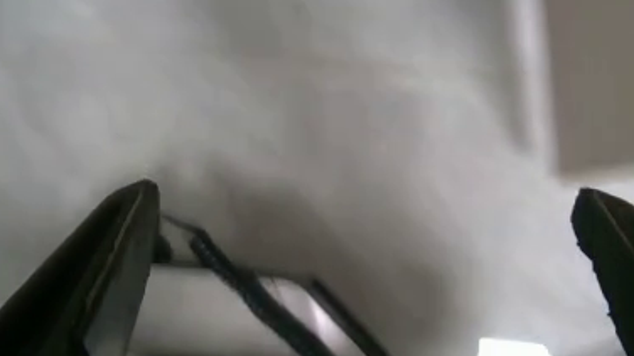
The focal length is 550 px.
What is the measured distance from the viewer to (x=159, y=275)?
55.2cm

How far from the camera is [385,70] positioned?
77.6 cm

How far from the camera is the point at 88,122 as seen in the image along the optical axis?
84.5 cm

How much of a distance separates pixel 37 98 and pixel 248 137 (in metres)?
0.34

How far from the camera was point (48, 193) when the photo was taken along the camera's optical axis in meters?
0.85

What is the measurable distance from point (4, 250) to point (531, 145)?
2.609 feet

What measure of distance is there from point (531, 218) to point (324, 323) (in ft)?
1.15

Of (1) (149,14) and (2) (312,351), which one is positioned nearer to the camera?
(2) (312,351)

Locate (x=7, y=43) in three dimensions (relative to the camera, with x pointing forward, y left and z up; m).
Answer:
(0.877, 0.478, 0.208)

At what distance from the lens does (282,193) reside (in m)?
0.79

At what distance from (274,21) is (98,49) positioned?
27.2cm

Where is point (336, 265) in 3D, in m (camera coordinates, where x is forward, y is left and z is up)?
(0.769, -0.028, -0.123)

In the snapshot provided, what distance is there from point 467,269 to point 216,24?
0.50 metres

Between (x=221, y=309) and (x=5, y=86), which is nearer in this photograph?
(x=221, y=309)

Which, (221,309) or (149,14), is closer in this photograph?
(221,309)

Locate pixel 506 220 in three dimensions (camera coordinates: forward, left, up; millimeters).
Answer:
(739, -257, -57)

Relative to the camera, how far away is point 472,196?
74.8cm

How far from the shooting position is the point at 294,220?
783 millimetres

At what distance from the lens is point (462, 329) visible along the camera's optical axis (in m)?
0.74

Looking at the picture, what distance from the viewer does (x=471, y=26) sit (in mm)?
757

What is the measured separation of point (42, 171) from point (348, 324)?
56.1 centimetres
